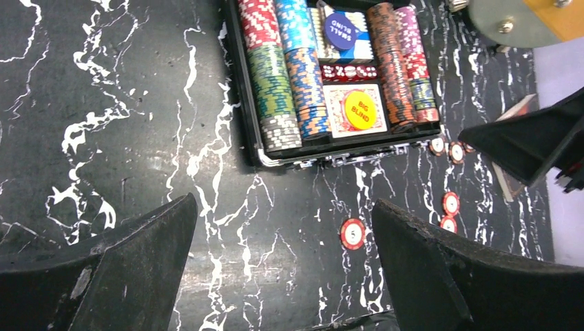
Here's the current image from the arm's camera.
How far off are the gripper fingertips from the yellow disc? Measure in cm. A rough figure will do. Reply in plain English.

About 26 centimetres.

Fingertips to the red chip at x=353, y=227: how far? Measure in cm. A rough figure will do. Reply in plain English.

I estimate 26 centimetres.

